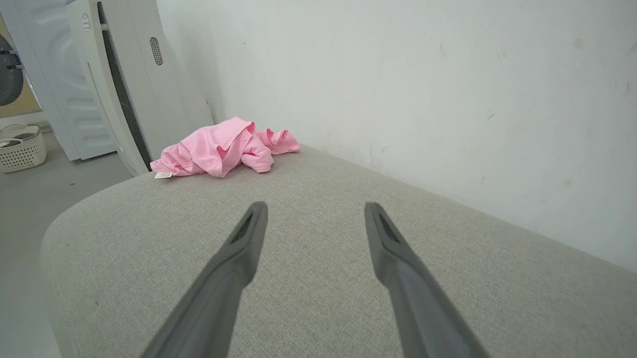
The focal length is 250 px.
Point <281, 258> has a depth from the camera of 11 inches.
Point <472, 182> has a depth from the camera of 21 inches.
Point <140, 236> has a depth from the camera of 13 inches.
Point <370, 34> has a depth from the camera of 22 inches.
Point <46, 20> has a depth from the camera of 39 inches.
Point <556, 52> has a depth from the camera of 15 inches.
